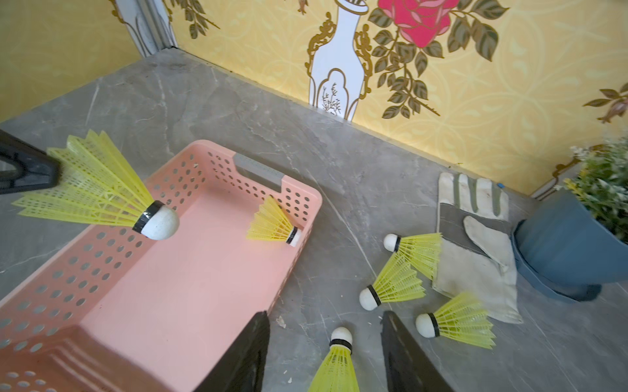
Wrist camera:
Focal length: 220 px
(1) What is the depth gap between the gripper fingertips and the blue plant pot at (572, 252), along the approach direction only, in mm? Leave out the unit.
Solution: 178
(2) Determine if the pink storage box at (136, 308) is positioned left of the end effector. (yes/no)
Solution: yes
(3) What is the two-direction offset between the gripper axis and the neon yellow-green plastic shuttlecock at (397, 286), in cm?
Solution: 9.8 to the right, 13.6 down
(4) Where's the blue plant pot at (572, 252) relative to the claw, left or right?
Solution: right
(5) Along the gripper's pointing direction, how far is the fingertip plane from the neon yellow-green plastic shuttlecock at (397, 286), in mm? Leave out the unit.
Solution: 147
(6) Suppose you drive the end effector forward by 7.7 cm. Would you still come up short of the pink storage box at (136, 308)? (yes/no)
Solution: yes
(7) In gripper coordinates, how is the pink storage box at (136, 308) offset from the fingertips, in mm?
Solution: 232 to the left, 149 down, 123 forward
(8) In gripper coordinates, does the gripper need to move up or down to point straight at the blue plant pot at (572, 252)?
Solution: down
